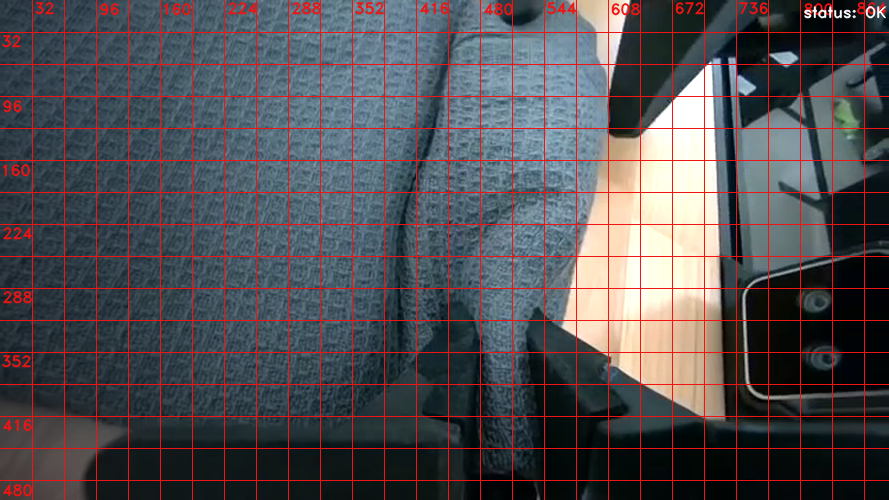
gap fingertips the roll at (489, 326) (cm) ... 1.8
